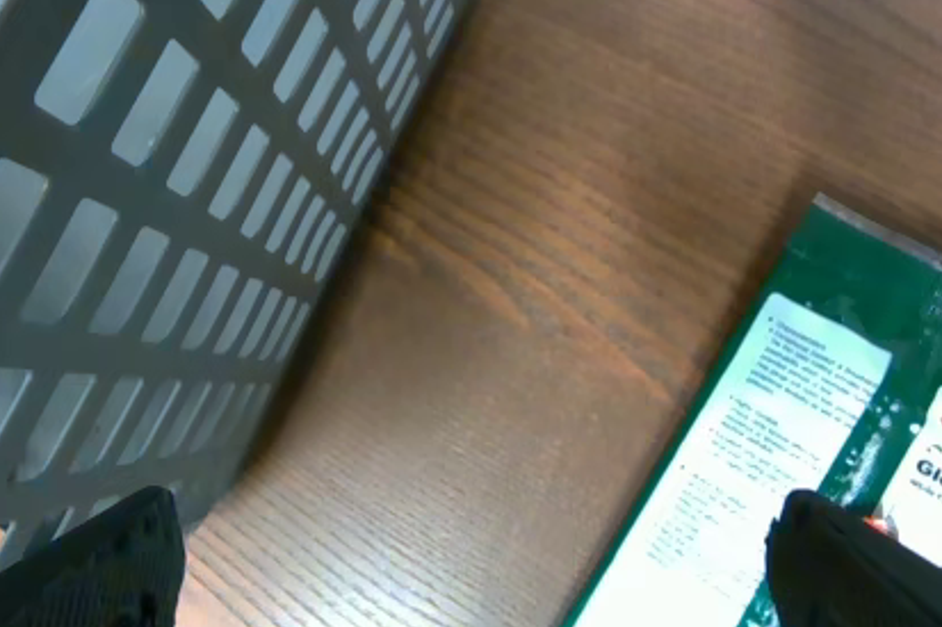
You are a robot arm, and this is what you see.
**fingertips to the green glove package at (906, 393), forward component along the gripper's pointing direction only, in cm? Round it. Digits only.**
16

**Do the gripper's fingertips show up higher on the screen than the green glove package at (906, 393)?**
no

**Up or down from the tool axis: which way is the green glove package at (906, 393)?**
down

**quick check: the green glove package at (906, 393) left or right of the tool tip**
right

